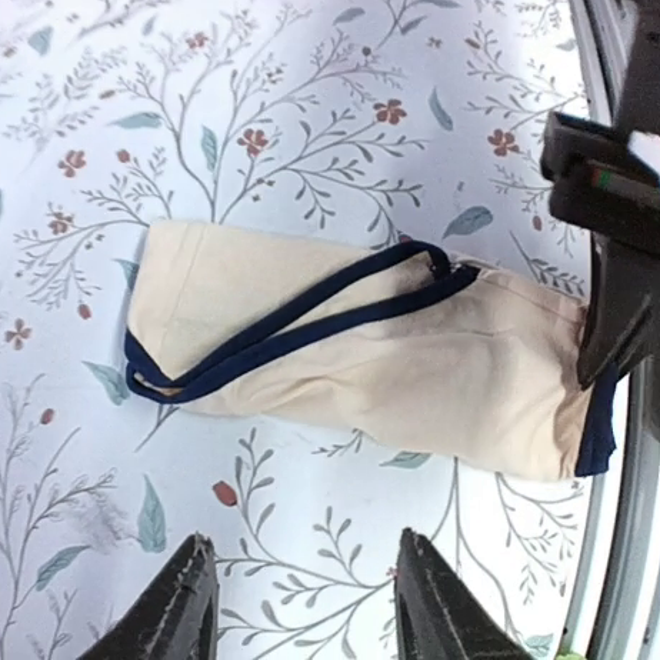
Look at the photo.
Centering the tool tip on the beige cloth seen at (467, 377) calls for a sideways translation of 0.064 m to the right.
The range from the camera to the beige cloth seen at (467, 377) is 0.186 m.
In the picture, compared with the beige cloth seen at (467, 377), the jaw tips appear lower.
